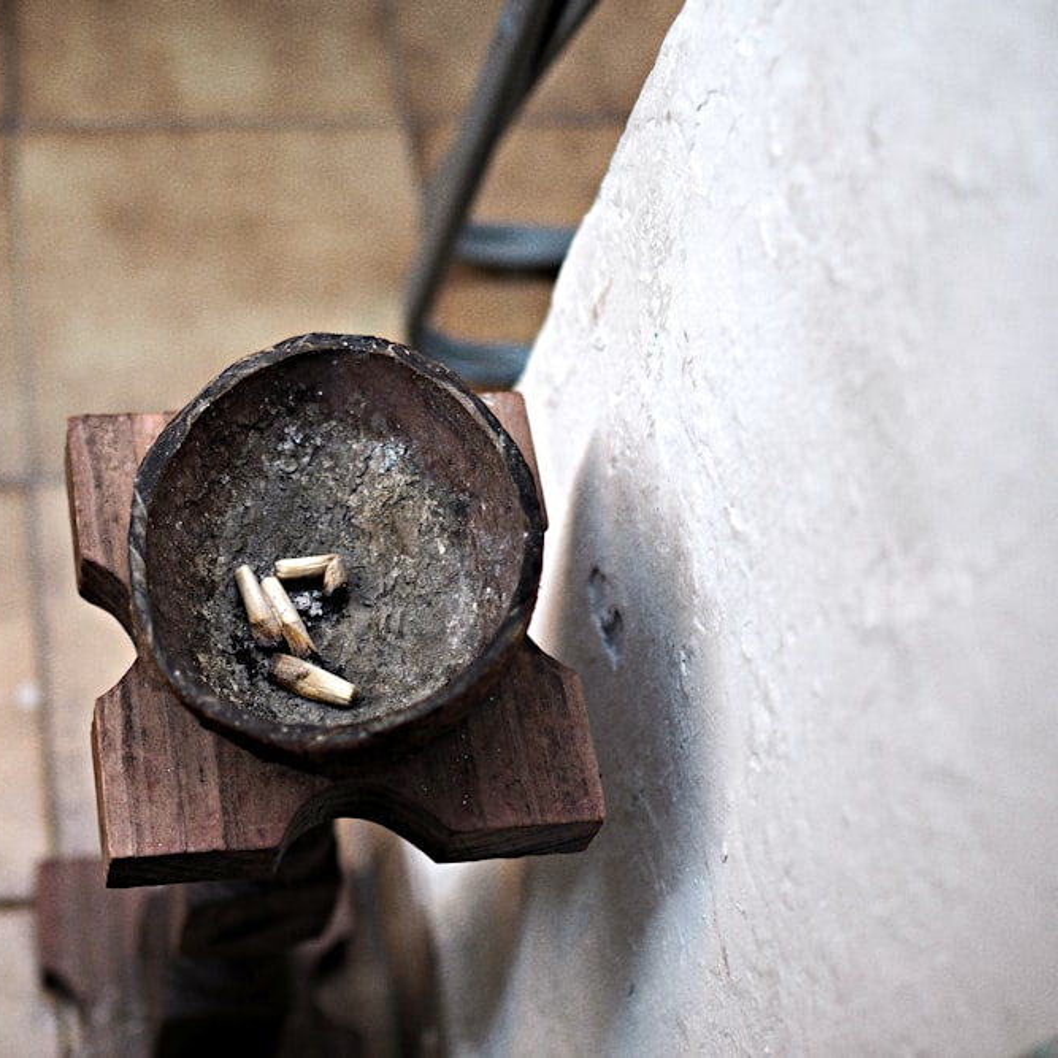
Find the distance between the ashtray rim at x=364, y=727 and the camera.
Roughly 76.4cm.
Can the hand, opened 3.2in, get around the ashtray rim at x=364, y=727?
No.
